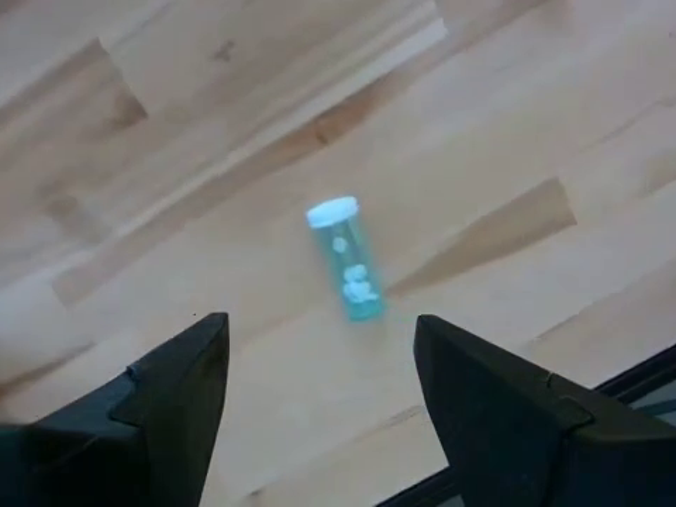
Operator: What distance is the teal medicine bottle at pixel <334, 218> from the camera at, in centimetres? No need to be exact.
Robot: 24cm
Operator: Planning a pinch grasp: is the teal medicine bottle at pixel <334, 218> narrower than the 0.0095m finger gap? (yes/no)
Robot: no
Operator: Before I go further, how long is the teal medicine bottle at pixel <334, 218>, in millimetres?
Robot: 69mm
